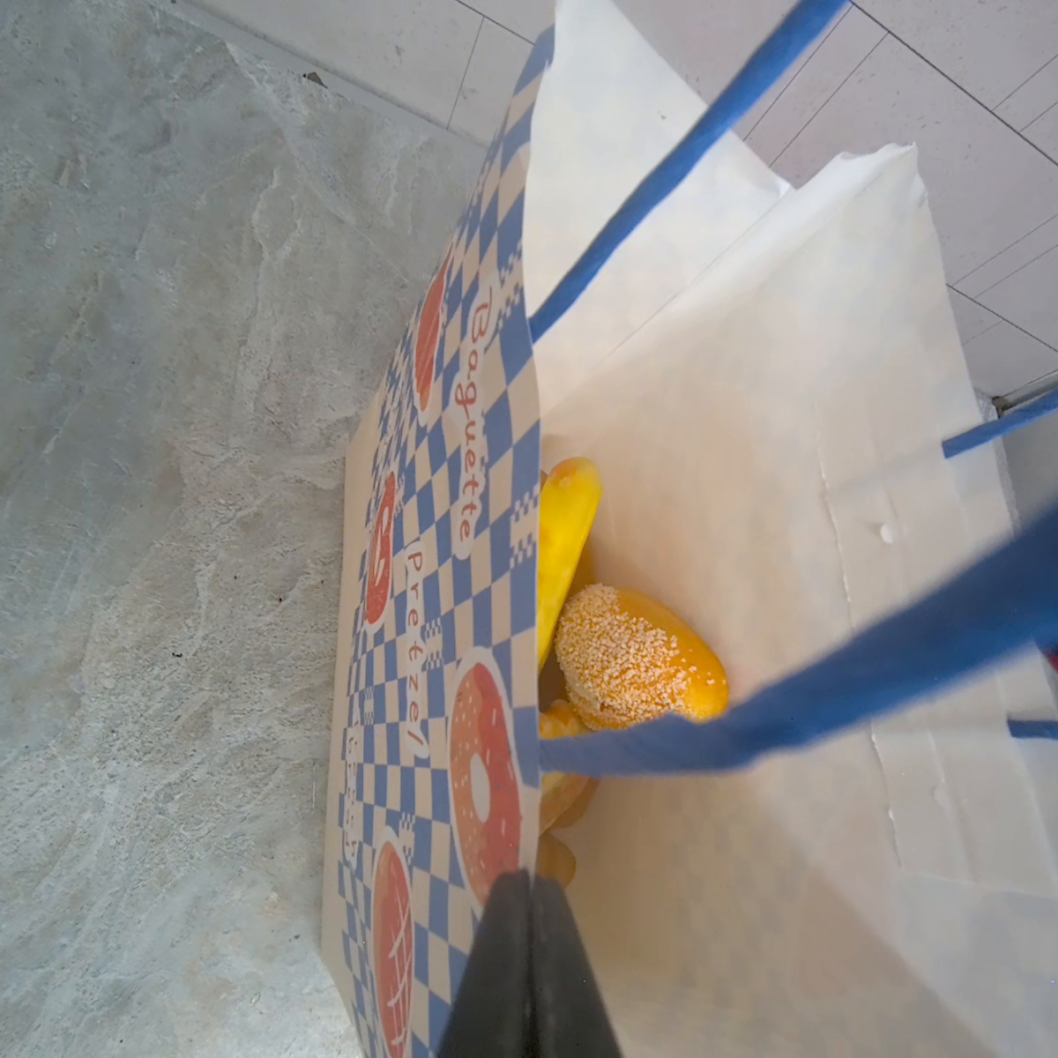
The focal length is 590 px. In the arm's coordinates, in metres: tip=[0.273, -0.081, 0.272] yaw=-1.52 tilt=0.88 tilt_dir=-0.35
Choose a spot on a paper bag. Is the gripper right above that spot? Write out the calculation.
Paper bag: at (806, 358)
Where the gripper would land: (441, 860)
Gap right in the image ≈ 0.138 m
Gap up in the image ≈ 0.155 m
Image right, in the arm's axes = (cos(yaw), sin(yaw)) = (cos(-1.52), sin(-1.52)) = (0.051, -0.999)
Image up, in the arm's axes = (-sin(yaw), cos(yaw)) = (0.999, 0.051)
Move = gap right * image right + gap up * image up = 0.138 * (0.051, -0.999) + 0.155 * (0.999, 0.051) = (0.162, -0.130) m
New position = tip + move = (0.273, -0.081) + (0.162, -0.130) = (0.435, -0.211) m
Distance to move = sqrt(0.162^2 + (-0.130)^2) = 0.208 m
Lined up (within 0.02 m)? 0.208 >= 0.02, so no
